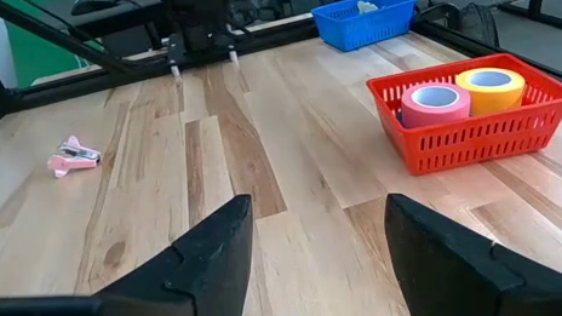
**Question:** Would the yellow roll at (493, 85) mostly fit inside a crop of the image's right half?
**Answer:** Yes.

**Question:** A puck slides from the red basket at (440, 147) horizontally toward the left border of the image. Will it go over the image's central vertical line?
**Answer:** Yes.

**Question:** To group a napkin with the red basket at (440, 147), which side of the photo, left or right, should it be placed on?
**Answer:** Right.

